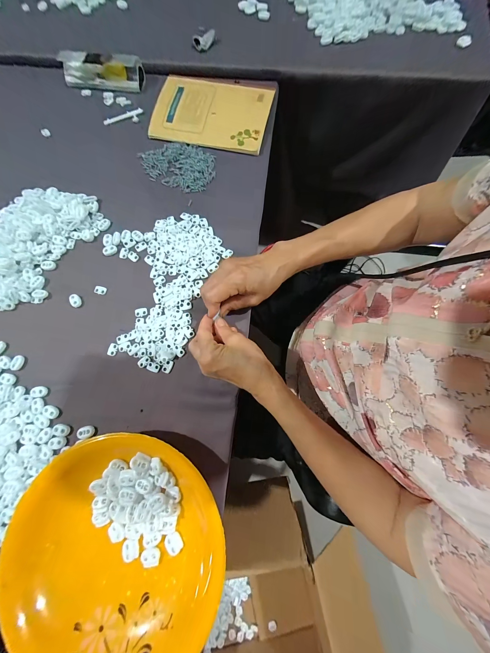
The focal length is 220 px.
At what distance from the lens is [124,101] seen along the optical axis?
17.47 inches

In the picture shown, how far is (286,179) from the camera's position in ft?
2.19

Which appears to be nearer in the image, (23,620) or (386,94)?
(23,620)

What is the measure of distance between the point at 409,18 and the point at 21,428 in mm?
981

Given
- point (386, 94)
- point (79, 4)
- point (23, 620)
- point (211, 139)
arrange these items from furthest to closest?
point (79, 4)
point (386, 94)
point (211, 139)
point (23, 620)

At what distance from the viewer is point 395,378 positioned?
206 millimetres

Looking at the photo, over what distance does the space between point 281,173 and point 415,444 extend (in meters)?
0.71

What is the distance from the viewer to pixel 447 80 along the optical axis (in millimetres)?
413

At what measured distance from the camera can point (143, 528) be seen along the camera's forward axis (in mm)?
271

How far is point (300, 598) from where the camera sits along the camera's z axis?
2.301ft

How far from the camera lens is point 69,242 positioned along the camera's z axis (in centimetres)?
37.4

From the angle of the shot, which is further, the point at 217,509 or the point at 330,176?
the point at 330,176

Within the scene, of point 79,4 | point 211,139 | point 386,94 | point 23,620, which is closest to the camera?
point 23,620

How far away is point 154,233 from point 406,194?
37.4cm

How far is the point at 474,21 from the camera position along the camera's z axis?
43.2 centimetres

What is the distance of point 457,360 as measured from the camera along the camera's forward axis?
0.17m

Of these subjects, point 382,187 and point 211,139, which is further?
point 382,187

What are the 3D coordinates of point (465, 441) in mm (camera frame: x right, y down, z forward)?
(147, 76, 149)

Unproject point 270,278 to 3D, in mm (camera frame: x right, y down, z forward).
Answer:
(33, -61, 285)

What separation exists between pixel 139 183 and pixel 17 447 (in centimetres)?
44.2

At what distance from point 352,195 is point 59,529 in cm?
93.5

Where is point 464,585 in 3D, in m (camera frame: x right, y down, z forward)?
(0.159, 0.187, 0.162)

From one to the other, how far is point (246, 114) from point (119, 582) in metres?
0.72
